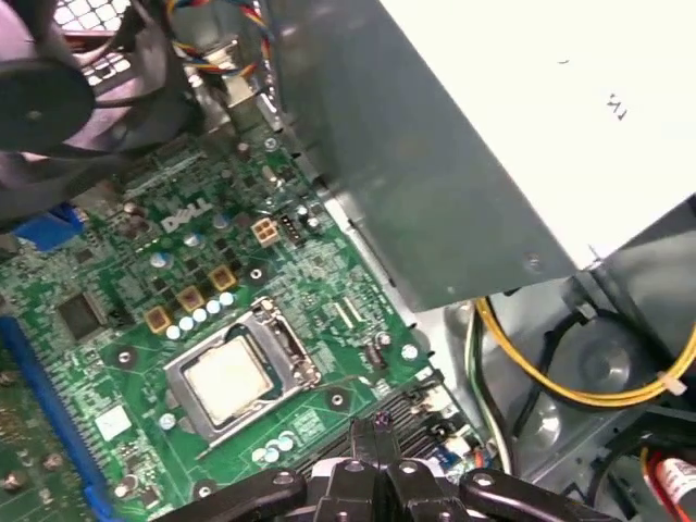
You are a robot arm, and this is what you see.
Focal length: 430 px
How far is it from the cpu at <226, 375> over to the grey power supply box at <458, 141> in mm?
159 millimetres
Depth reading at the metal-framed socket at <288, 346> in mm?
211 millimetres
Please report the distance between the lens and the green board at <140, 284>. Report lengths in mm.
216 millimetres
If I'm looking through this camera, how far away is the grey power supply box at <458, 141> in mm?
97 millimetres
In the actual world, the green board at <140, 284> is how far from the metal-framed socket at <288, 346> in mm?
82 millimetres
